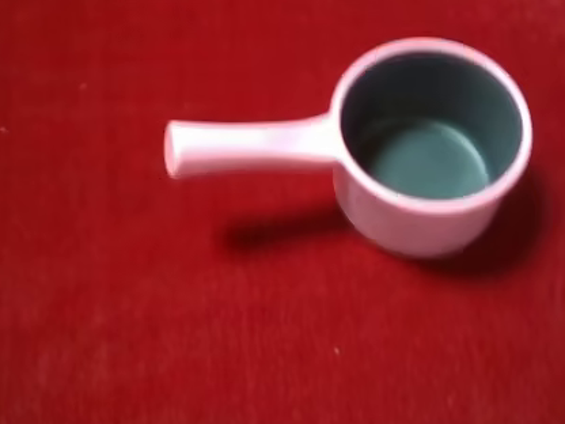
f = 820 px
Seen from the camera, the spot at [140, 290] lies at a depth of 38.2 centimetres.
The spot at [418, 131] lies at roughly 41.9 centimetres from the camera.
The z-distance from the camera to the pink saucepan located at [433, 148] is 41.4 centimetres.
The camera is separated from the spot at [394, 3] by 46.1 centimetres.
Seen from the camera, the spot at [193, 286] lies at a depth of 38.3 centimetres.
The camera sees the spot at [401, 150] at a depth of 41.4 centimetres.
Going straight from the pink saucepan located at [433, 148] to the spot at [418, 131] covers 1.2 centimetres.
Relative to the camera, the spot at [19, 186] sits at a depth of 40.6 centimetres.
